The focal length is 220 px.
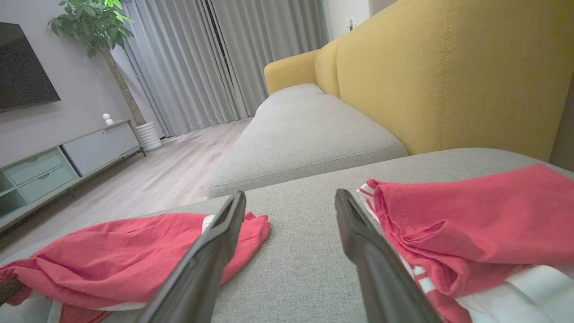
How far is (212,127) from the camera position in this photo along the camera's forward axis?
11.967ft

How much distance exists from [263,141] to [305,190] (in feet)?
1.317

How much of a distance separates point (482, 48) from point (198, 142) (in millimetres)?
2836

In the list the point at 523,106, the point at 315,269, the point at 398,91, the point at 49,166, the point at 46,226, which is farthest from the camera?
the point at 49,166

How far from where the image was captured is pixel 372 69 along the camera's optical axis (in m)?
0.763

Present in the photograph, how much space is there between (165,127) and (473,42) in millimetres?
4135

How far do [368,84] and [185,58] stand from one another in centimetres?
334.7

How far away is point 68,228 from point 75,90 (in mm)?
1834

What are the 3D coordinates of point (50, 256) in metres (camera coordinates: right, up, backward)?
(-0.247, -0.080, -0.218)

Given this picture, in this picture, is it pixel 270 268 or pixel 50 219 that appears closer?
pixel 270 268

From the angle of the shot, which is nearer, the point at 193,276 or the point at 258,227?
the point at 193,276

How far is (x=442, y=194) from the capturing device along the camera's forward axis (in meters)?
0.205

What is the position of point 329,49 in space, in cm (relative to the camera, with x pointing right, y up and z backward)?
(30.3, 92.8, -156.1)

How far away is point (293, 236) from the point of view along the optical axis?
261mm

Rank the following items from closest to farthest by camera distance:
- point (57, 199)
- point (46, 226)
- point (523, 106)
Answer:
point (523, 106), point (46, 226), point (57, 199)

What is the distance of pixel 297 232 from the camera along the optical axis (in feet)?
0.875

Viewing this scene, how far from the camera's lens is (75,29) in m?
2.322

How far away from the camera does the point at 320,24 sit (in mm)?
3066

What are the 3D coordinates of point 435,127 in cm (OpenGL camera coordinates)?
(33.8, 11.9, -49.7)

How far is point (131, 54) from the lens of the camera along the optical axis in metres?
3.225

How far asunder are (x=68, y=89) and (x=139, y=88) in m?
1.150

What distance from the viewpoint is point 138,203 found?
1.507 metres

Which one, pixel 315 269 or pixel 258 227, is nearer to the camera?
pixel 315 269
